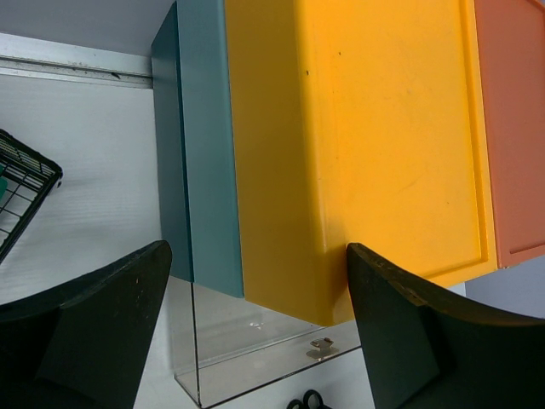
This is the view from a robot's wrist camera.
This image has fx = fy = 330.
which is nearer, the spot at pixel (304, 257) or the spot at pixel (398, 197) spot at pixel (304, 257)
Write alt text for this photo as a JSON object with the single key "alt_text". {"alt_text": "Wrist-camera view of two dark gripper fingers near a yellow plastic box, with blue-grey and orange-red pieces beside it and a clear container below."}
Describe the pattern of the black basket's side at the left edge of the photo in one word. Grid
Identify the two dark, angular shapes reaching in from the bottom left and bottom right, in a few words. The gripper's fingers
Depth of the yellow drawer box at pixel (358, 136) from the viewer? [centimetres] 16.7
